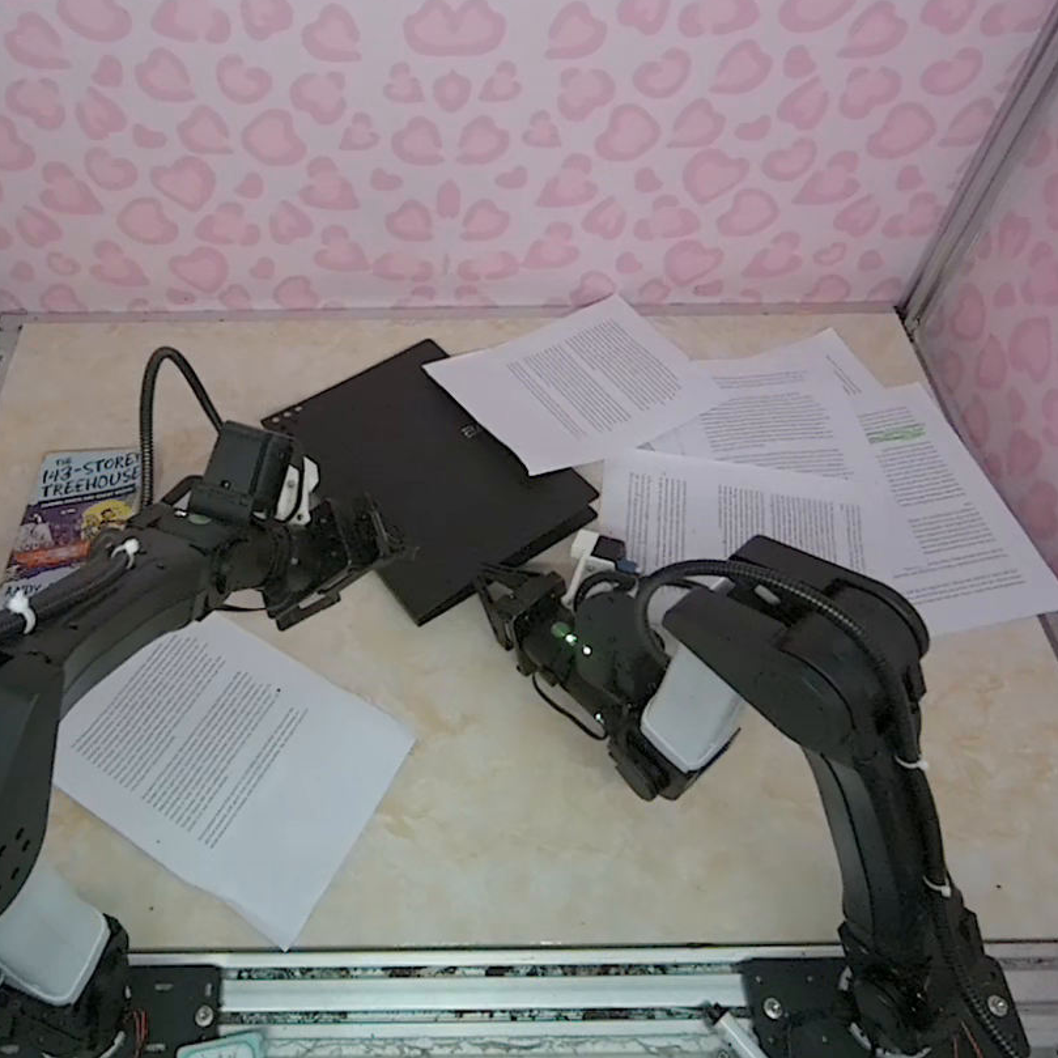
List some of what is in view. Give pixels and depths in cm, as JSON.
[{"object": "white sheet green header", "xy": [955, 529], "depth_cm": 103.0}]
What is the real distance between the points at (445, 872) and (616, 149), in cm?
75.8
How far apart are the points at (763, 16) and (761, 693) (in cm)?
70.0
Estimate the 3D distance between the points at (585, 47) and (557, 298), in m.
0.344
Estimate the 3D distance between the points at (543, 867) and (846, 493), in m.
0.525
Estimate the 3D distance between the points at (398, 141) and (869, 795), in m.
0.776
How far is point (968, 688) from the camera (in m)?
0.922
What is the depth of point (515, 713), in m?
0.918
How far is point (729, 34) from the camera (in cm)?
99.3
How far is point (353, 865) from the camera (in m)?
0.824
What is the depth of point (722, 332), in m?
1.216
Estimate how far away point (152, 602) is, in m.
0.605
